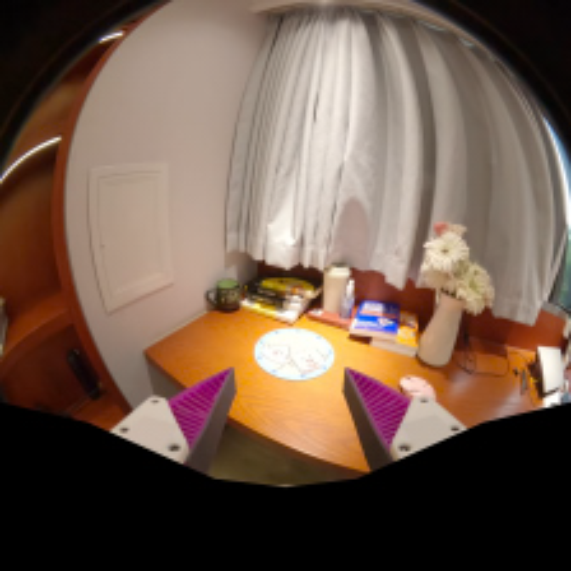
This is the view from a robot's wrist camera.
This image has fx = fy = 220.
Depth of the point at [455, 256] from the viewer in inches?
approx. 15.3 inches
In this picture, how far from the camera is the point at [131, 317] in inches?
approx. 19.3 inches
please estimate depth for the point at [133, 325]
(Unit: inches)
approx. 19.7 inches
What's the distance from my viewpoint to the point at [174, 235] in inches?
approx. 22.7 inches
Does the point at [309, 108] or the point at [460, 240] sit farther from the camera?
the point at [309, 108]
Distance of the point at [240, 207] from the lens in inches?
approx. 29.4 inches
